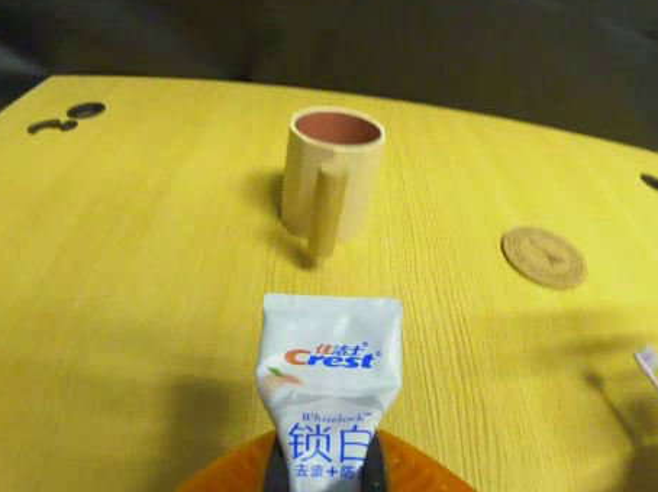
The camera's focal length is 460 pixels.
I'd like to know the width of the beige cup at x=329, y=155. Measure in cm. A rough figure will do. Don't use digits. seven centimetres
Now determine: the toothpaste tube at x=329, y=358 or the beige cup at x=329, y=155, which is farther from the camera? the beige cup
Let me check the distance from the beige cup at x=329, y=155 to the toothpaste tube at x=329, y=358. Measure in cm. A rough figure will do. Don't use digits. twenty-three centimetres
